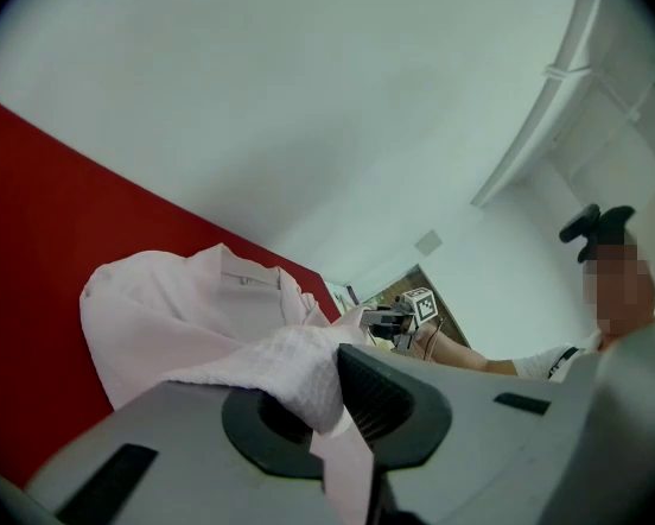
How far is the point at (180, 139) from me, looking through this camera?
160 mm

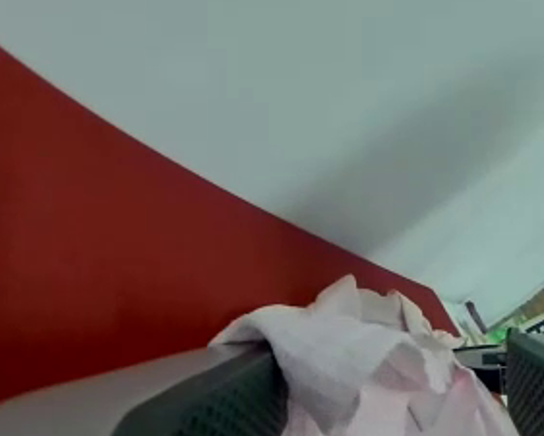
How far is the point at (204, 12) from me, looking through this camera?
156 mm

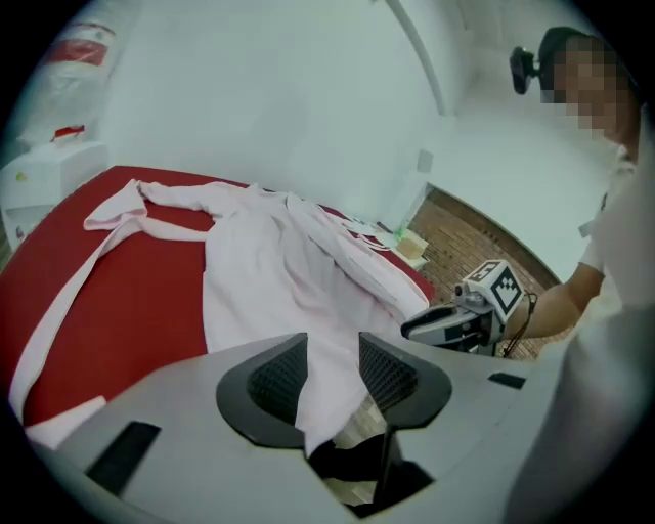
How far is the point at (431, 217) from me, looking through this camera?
1454 mm

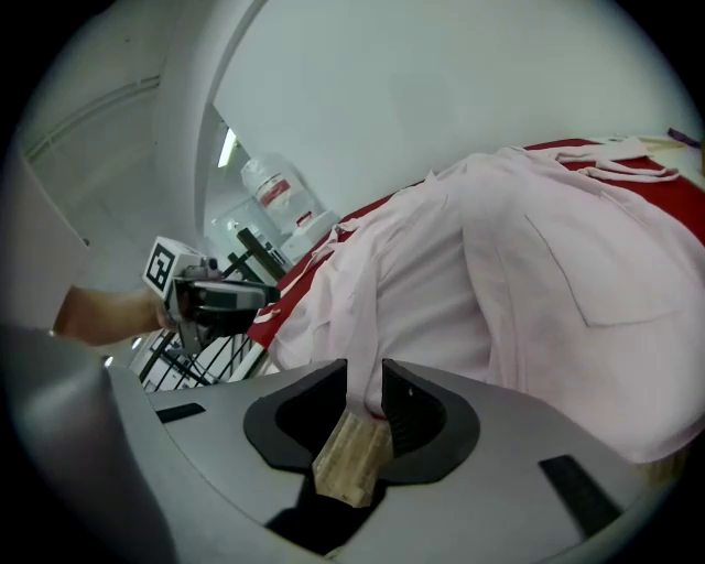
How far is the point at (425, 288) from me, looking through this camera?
178 mm

